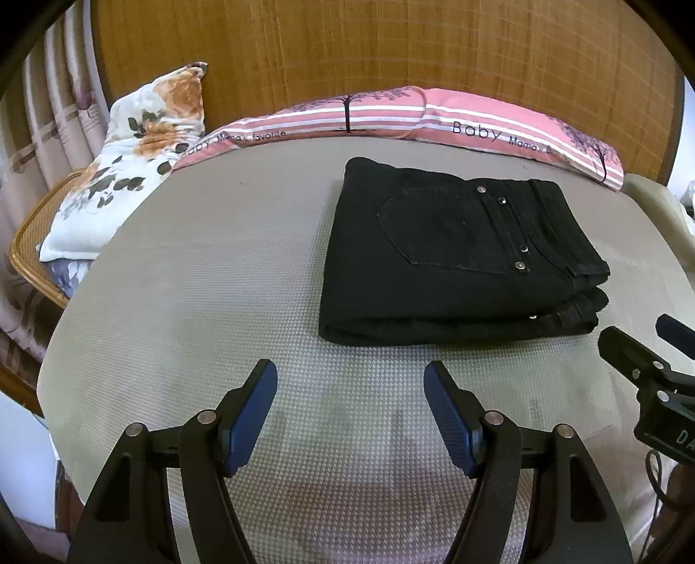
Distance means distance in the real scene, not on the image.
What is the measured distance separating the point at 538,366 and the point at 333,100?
0.529m

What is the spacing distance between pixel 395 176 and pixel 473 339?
0.192 meters

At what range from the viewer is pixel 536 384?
160mm

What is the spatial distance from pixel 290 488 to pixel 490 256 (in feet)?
0.760

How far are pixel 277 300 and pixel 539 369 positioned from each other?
0.228 meters

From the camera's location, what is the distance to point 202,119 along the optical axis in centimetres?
54.9

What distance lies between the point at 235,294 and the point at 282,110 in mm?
428

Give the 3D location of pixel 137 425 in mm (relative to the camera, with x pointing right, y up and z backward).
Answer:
(-72, -46, -62)

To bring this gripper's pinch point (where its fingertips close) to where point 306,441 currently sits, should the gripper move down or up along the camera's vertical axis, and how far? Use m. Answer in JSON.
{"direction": "down", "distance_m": 0.061}

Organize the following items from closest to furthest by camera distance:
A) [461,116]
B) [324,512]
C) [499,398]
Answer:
[324,512], [499,398], [461,116]

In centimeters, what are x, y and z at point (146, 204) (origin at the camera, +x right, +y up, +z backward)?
(-40.0, 17.6, -39.7)

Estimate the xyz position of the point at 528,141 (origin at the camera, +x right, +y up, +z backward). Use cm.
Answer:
(34.4, 28.9, -36.2)

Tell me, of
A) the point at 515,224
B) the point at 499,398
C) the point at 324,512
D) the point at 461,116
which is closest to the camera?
the point at 324,512

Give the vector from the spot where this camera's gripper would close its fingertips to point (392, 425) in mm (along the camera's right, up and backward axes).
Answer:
(28, -52, -27)

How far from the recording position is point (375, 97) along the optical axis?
1.313ft

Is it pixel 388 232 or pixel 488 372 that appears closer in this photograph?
pixel 488 372

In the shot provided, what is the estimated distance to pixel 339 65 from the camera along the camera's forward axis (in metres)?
0.462

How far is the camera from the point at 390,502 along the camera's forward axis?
0.402ft

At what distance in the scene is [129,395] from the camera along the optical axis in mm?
168

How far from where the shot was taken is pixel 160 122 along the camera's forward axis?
0.478 metres

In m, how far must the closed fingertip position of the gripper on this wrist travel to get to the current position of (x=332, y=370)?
0.059

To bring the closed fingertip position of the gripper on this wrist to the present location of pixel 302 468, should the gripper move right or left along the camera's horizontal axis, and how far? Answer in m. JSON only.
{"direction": "left", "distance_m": 0.029}

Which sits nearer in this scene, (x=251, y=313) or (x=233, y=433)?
(x=233, y=433)

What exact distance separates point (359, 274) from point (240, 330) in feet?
0.356

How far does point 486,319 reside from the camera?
0.169 metres

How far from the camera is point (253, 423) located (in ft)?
0.269

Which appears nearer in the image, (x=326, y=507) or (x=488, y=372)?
(x=326, y=507)
